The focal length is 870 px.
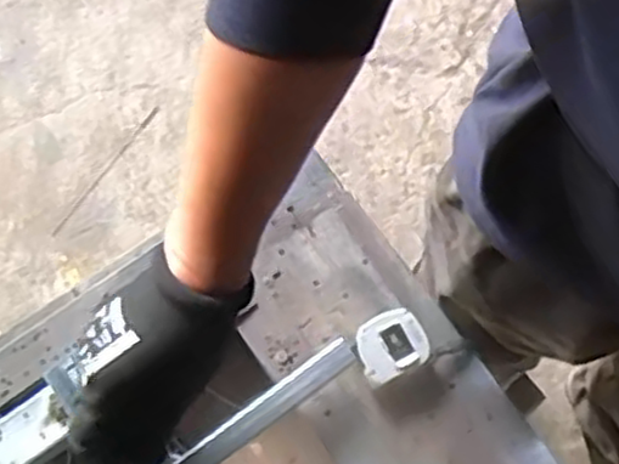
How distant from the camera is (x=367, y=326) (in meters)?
0.706

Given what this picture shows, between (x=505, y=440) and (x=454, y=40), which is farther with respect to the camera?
(x=454, y=40)

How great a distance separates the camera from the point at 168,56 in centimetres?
159.8

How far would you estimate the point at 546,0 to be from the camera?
1.463ft

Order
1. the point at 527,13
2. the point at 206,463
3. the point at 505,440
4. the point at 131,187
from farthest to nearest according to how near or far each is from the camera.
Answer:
the point at 131,187 → the point at 505,440 → the point at 206,463 → the point at 527,13

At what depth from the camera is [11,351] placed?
26.99 inches

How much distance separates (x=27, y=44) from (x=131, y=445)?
4.073ft

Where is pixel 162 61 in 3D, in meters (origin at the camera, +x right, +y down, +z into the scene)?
(-0.271, -0.315, 1.594)

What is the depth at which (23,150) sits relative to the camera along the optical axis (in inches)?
60.33

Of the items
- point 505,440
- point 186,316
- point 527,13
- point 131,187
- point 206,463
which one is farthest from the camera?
point 131,187

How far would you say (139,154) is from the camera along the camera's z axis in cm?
153.6

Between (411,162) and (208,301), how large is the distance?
3.446 feet

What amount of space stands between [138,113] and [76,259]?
0.288 meters

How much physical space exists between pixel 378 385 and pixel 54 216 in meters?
0.966

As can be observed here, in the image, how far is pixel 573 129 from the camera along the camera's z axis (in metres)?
0.465

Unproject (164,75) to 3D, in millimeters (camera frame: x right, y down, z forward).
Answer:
(-265, -286, 1582)

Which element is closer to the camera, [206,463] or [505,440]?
[206,463]

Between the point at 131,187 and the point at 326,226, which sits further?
the point at 131,187

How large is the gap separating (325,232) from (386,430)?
0.602ft

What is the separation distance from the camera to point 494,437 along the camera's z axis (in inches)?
27.84

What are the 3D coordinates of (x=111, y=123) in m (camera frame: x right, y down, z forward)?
(-0.356, -0.196, 1.554)

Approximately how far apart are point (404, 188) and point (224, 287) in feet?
3.361

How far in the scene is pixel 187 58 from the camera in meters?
1.598
